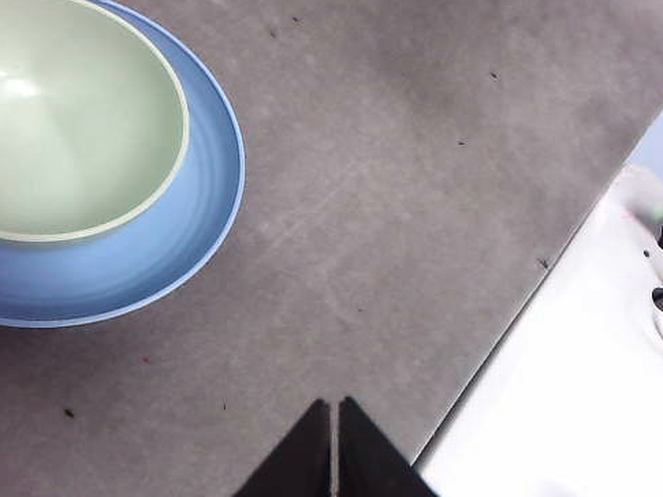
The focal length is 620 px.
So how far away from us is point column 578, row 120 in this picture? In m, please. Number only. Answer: 0.523
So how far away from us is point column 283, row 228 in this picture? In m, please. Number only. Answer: 0.382
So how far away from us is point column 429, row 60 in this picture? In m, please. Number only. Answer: 0.485
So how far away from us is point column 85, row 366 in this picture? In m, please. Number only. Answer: 0.311
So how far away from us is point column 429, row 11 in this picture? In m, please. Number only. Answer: 0.506
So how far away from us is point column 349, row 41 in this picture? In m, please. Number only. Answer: 0.459
